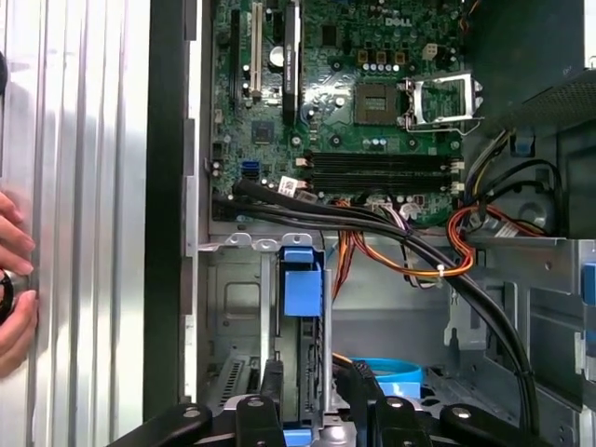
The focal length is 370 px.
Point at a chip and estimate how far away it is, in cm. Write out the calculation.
Position in the image: (375, 104)
Edge pixels: (354, 103), (395, 105)
Size in pixels = √((395 − 354)² + (105 − 103)²) = 41 px
Physical size ≈ 4.0 cm
Distance = focal length × physical size / size in pixels = 370 × 4.0 / 41 = 36.1 cm
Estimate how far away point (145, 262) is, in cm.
19.4
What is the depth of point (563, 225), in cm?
36.1
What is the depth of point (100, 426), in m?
0.360
